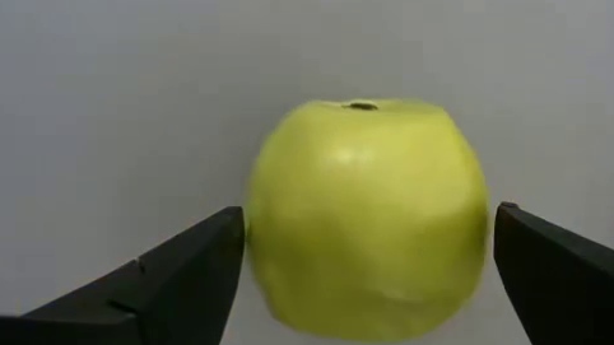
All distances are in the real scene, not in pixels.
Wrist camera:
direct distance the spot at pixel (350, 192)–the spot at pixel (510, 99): 4.0 inches
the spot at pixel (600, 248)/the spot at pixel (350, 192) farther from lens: the spot at pixel (350, 192)
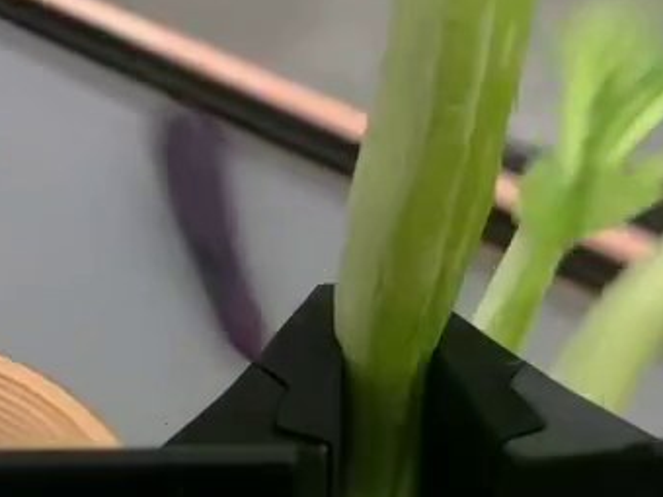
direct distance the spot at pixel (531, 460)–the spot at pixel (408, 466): 1.3 inches
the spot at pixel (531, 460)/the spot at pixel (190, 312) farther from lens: the spot at pixel (190, 312)
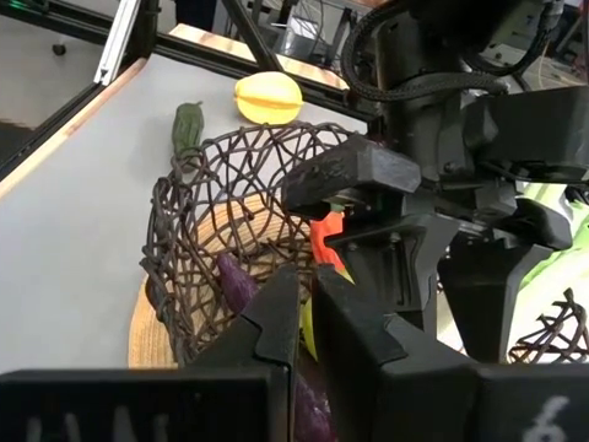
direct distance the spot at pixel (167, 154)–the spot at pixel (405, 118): 12.7 inches
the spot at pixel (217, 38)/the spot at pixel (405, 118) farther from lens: the spot at pixel (217, 38)
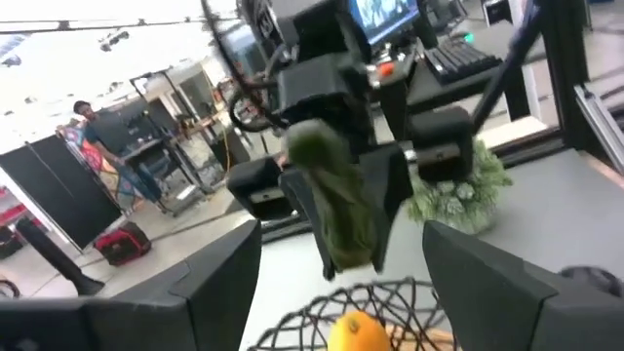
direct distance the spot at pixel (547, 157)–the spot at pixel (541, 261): 9.1 inches
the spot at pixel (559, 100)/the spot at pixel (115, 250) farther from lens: the spot at pixel (115, 250)
